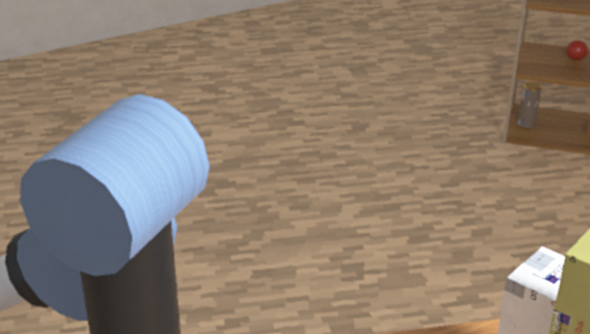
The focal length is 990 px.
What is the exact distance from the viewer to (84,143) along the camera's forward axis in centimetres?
62.1

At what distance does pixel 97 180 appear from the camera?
598 mm

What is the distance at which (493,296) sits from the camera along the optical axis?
90.58 inches

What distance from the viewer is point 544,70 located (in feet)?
9.225
